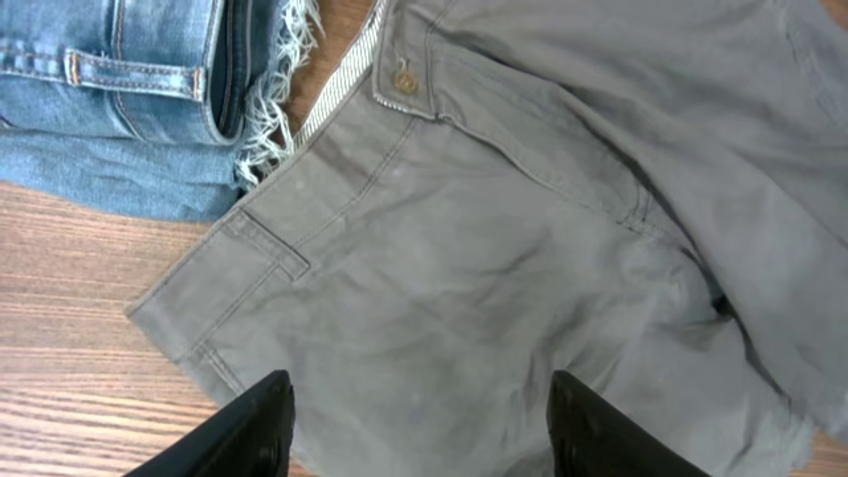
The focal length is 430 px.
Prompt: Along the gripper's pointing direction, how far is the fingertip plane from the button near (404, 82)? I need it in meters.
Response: 0.193 m.

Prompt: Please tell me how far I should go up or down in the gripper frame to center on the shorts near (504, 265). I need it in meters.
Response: 0.061 m down.

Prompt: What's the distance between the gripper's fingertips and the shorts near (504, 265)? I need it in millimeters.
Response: 182 mm.

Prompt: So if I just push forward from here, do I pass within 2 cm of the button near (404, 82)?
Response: No.

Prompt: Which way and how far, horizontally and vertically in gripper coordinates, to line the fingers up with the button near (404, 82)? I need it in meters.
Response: 0.012 m left, 0.044 m up.

